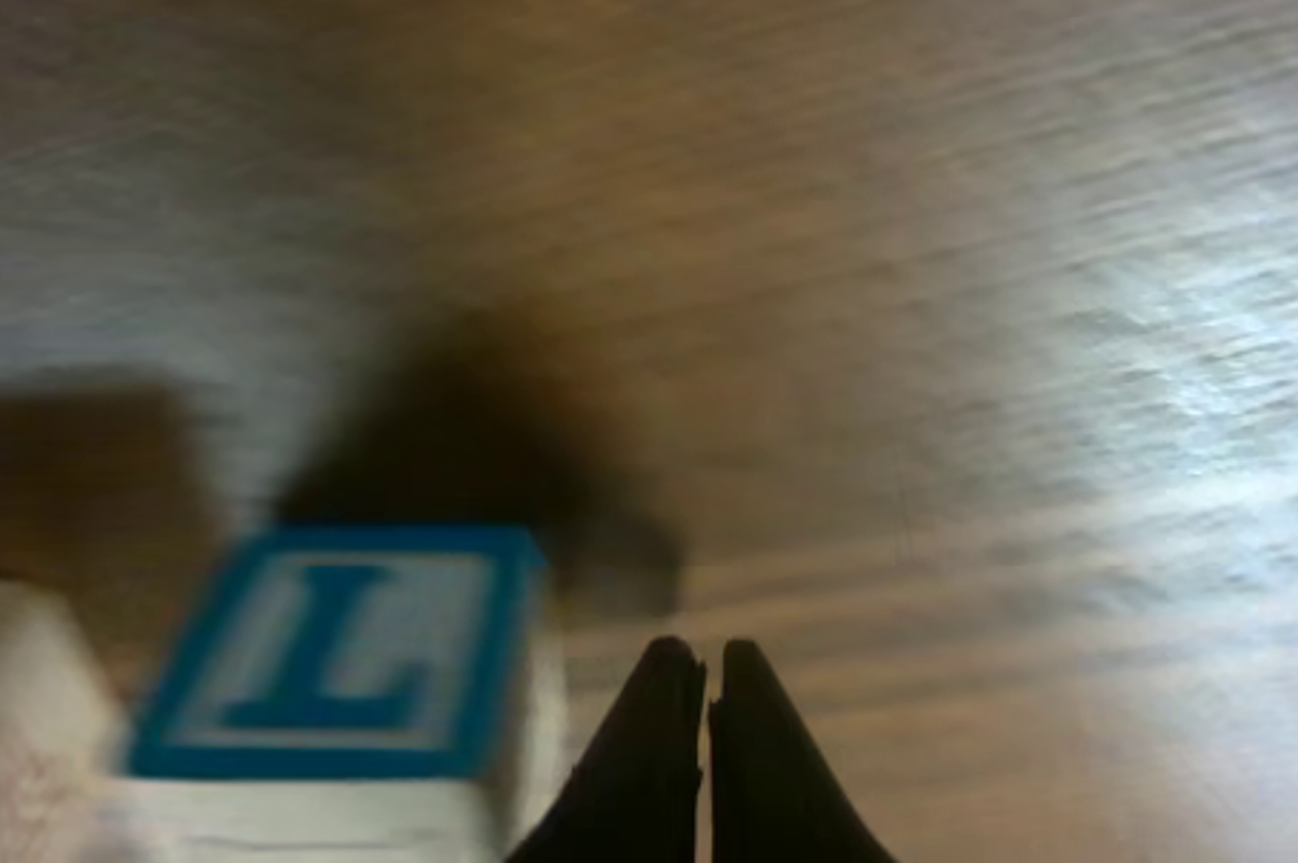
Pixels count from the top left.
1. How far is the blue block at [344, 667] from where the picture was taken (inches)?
3.2 inches
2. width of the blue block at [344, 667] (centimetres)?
3.1 centimetres
